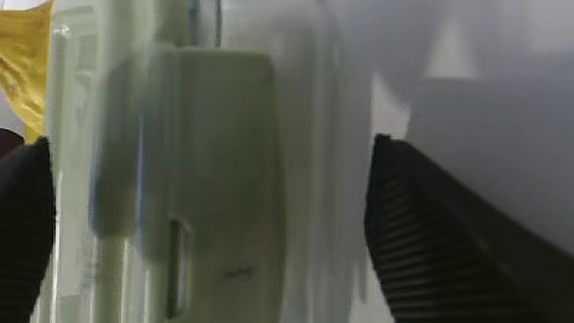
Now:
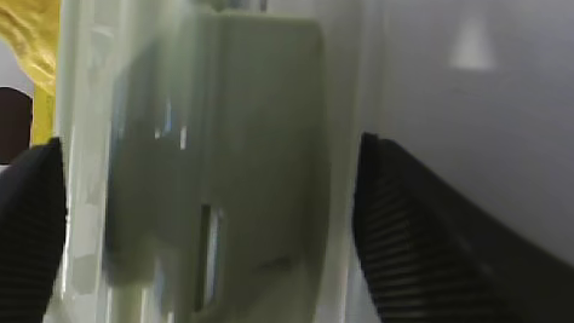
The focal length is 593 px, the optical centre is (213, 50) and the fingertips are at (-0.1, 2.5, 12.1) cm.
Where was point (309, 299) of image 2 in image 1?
[272, 306]
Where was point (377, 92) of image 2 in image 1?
[331, 121]
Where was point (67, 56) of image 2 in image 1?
[54, 98]
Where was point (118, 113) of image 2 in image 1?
[97, 144]
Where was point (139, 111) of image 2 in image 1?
[115, 137]
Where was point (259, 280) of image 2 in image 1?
[225, 289]
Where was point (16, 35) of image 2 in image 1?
[7, 78]
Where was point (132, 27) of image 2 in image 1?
[107, 66]
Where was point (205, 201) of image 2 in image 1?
[174, 216]
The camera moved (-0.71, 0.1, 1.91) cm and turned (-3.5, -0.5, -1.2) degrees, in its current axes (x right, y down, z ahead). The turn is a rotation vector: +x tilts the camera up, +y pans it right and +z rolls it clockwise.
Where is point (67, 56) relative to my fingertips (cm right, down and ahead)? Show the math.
Match in image 1: (54, 98)
Lens distortion: small
With the camera's turn undone = (54, 98) rotated by (3.5, 0.5, 1.2) degrees = (59, 58)
Shift in x = 59 - 67 = -8 px, too small to triangulate
Depth by eye: about 16.1 cm
Right of the camera = (x - centre x) * depth / focal length = (67 - 213) * 16.1 / 593 = -4.0 cm
Down from the camera = (y - centre y) * depth / focal length = (56 - 50) * 16.1 / 593 = 0.2 cm
From the fingertips = (right, down, depth) - fingertips = (-4.0, 0.2, 16.1) - (-0.1, 2.5, 12.1) = (-3.9, -2.3, 4.0) cm
Between the fingers? no
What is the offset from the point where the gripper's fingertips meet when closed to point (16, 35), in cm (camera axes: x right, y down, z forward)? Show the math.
Match in image 1: (7, 78)
Lens distortion: small
With the camera's turn undone = (7, 78) rotated by (3.5, 0.5, 1.2) degrees = (13, 37)
Shift in x = 13 - 16 = -3 px, too small to triangulate
Depth by eye: about 26.7 cm
Right of the camera = (x - centre x) * depth / focal length = (16 - 213) * 26.7 / 593 = -8.9 cm
Down from the camera = (y - centre y) * depth / focal length = (35 - 50) * 26.7 / 593 = -0.7 cm
From the fingertips = (right, down, depth) - fingertips = (-8.9, -0.7, 26.7) - (-0.1, 2.5, 12.1) = (-8.8, -3.2, 14.6) cm
Between the fingers? no
